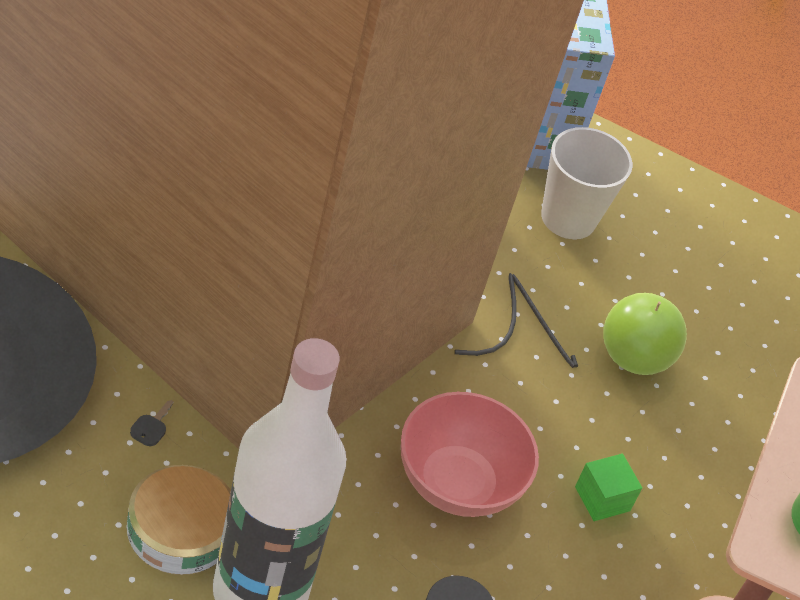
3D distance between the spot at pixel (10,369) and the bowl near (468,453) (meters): 0.39
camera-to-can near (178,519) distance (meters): 1.32
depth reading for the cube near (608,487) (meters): 1.42
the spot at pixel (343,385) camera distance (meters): 1.40
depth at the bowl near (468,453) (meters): 1.45
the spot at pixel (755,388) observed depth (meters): 1.57
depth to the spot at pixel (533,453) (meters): 1.42
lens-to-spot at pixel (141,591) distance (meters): 1.32
